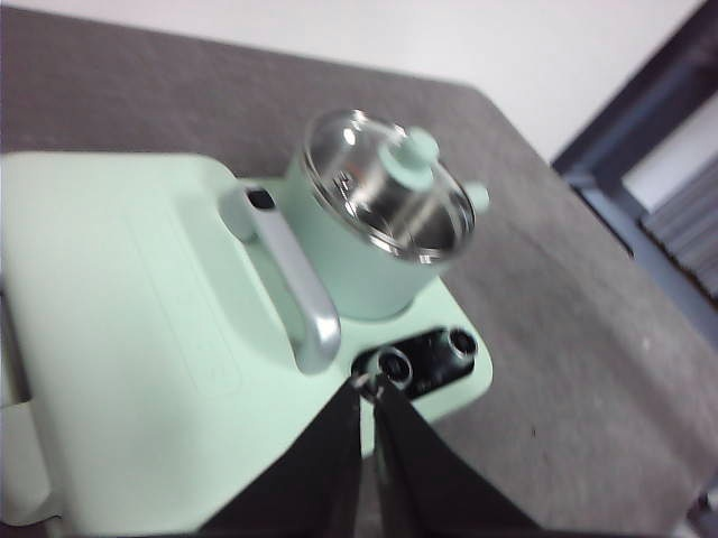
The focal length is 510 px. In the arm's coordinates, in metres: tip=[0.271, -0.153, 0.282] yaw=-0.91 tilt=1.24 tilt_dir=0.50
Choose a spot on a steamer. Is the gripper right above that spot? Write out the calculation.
Steamer: at (359, 262)
Spot straight below the gripper: below the picture
Offset right in the picture ~ 0.050 m
Offset up in the picture ~ 0.202 m
Picture right, in the arm's axes = (cos(yaw), sin(yaw)) = (cos(-0.91), sin(-0.91)) = (0.614, -0.790)
Picture up, in the arm's axes = (-sin(yaw), cos(yaw)) = (0.790, 0.614)
Move = offset right * picture right + offset up * picture up = 0.050 * (0.614, -0.790) + 0.202 * (0.790, 0.614) = (0.190, 0.085) m
Target = tip + move = (0.271, -0.153) + (0.190, 0.085) = (0.461, -0.068) m
Distance to move = sqrt(0.190**2 + 0.085**2) = 0.208 m
Lined up (within 0.02 m)? 0.208 >= 0.02, so no
